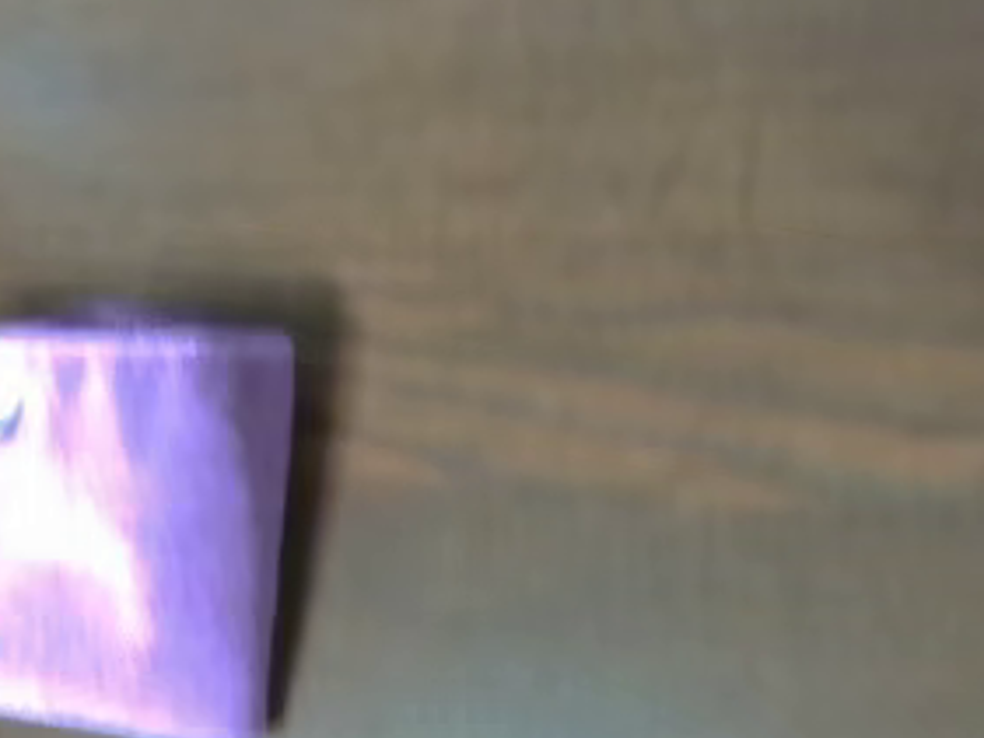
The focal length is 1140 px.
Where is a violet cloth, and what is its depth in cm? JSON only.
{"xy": [75, 442], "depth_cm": 31.8}
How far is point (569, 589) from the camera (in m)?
0.311
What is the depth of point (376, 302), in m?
0.357
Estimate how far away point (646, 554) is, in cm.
30.6
